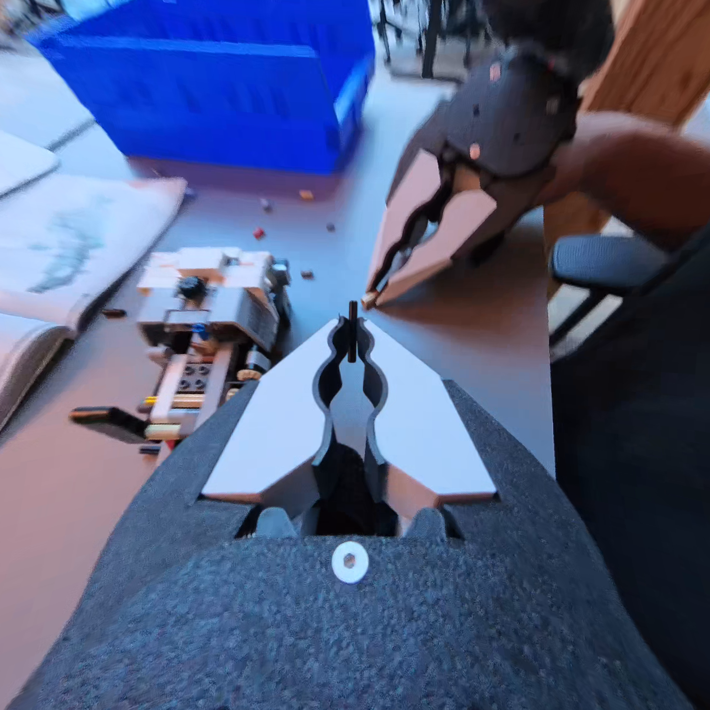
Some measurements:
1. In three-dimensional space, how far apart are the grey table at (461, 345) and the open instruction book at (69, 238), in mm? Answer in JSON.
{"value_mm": 371}
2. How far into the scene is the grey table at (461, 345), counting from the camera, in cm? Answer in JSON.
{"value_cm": 21.9}
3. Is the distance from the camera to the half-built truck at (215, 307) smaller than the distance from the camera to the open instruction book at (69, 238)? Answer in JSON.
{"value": true}
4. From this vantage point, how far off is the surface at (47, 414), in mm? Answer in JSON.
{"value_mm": 198}
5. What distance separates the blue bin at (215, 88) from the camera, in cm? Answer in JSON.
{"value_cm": 27.7}
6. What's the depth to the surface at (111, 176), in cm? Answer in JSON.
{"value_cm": 34.5}
